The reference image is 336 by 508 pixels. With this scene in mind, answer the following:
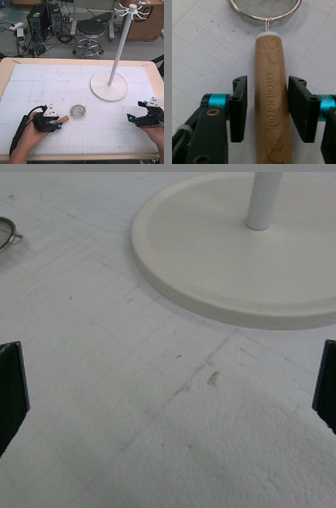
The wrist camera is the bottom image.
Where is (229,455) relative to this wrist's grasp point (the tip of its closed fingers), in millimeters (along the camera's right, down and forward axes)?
(31, 48, 35)

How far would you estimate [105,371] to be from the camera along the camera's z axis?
0.178 meters

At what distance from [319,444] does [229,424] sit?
0.138 ft

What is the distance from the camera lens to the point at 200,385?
172 mm

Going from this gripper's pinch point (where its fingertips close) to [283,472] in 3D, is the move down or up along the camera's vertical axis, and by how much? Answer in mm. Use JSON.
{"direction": "down", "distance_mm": 54}

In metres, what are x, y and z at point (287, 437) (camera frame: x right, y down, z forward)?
(0.058, 0.047, 0.154)

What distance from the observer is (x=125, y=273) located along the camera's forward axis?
0.771 ft

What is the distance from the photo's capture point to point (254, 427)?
0.157 m

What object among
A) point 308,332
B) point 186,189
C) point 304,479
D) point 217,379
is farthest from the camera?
point 186,189

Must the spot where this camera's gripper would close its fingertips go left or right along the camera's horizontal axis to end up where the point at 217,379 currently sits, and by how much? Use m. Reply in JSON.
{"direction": "right", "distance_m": 0.030}

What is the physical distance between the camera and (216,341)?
191mm

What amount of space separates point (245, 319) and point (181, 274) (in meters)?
0.054

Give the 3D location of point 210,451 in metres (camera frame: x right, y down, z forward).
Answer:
(0.020, 0.054, 0.149)

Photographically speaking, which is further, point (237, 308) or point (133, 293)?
point (133, 293)

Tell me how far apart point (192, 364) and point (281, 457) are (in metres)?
0.065

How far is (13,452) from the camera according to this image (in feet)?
0.480

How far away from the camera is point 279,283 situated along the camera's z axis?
0.206 m

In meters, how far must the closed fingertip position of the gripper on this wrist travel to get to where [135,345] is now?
0.080

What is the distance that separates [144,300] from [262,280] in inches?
3.13

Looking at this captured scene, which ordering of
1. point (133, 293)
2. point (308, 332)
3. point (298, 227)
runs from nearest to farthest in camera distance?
point (308, 332) → point (133, 293) → point (298, 227)

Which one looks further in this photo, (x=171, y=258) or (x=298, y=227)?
(x=298, y=227)

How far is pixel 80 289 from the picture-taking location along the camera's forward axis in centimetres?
22.4

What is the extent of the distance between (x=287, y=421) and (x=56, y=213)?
279mm

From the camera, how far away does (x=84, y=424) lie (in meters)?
0.157

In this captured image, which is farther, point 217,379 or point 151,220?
point 151,220

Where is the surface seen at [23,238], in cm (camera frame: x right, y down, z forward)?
(-13.4, -9.4, 26.9)

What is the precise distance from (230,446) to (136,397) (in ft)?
0.176
